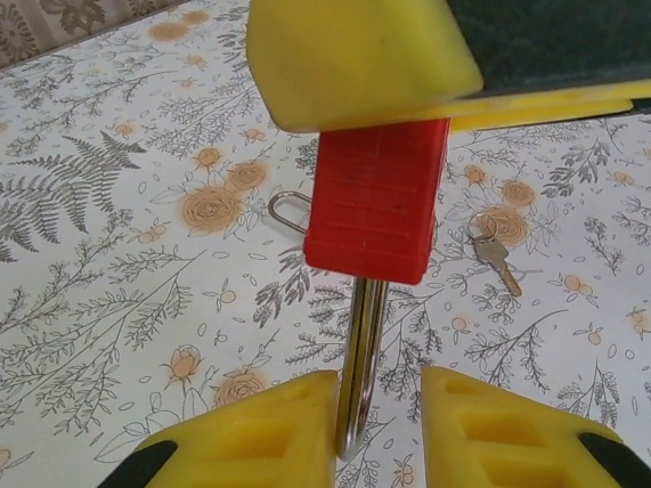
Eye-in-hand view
> Is 16 centimetres forward too short, in the sense that the gripper's fingertips would stop short of the key at 493,252?
A. Yes
B. No
A
> Is the red plastic block padlock at 376,175 to the right of the key at 493,252 or to the left of it, in the image?
A. right
B. left
B
> If the robot picked up the key at 493,252 and carried it to the red plastic block padlock at 376,175, would that object end up farther from the camera or closer to it than where it started?
A. closer
B. farther
A
> In the image, does the key at 493,252 appear up or down from the red plastic block padlock at 376,175?
A. down
B. up
A
